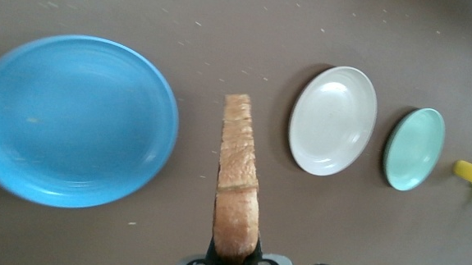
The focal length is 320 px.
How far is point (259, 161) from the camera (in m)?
0.53
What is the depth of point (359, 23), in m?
0.55
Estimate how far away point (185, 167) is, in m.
0.46
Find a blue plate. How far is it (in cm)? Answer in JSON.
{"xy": [85, 110], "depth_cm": 36.5}
